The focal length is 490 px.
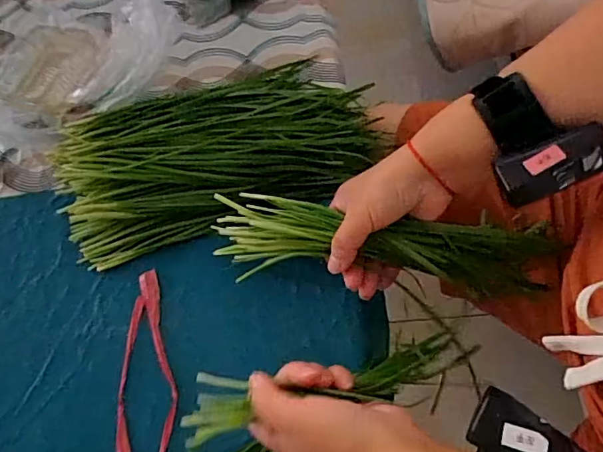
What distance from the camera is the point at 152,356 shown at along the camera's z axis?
469mm

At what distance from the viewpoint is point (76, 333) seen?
48.3cm

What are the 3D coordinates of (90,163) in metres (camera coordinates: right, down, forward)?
(-0.212, -0.063, 0.497)

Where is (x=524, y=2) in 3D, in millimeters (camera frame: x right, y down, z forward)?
(279, -279, 617)

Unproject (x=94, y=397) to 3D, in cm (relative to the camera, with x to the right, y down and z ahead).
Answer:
(-19.4, 16.2, 46.4)

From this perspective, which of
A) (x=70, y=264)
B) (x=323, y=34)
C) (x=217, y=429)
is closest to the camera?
(x=217, y=429)

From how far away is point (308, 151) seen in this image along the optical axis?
0.49 m

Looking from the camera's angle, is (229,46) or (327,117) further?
(229,46)

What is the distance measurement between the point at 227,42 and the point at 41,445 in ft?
1.52

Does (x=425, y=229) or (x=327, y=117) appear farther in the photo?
(x=327, y=117)

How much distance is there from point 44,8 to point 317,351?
0.53 meters

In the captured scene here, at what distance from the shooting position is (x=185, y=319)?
48.4 cm

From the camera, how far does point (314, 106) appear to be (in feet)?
1.71

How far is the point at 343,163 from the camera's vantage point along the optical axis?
0.49 m

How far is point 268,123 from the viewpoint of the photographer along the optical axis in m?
0.51

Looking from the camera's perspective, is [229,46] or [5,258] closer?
[5,258]

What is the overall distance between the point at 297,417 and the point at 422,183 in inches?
7.62

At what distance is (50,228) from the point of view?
517 mm

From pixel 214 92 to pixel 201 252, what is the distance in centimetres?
17.4

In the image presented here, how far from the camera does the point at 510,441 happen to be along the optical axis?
0.919 feet

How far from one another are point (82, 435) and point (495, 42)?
665mm

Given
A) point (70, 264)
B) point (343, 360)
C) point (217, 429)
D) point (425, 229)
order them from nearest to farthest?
1. point (217, 429)
2. point (425, 229)
3. point (343, 360)
4. point (70, 264)

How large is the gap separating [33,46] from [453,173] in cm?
49.6
